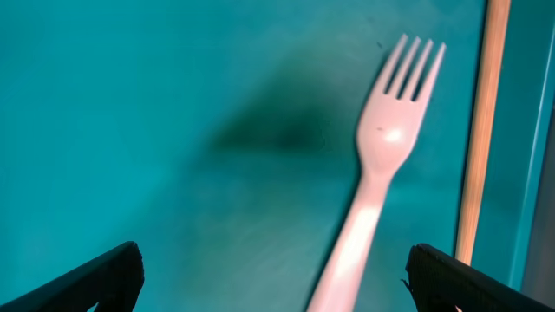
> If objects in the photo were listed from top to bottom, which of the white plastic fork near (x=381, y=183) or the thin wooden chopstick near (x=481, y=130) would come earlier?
the thin wooden chopstick
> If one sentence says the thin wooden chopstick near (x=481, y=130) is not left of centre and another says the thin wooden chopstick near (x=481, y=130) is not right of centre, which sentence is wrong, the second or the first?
the second
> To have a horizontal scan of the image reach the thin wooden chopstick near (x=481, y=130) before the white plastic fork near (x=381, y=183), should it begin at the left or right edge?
right
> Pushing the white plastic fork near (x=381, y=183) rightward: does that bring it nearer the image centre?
no
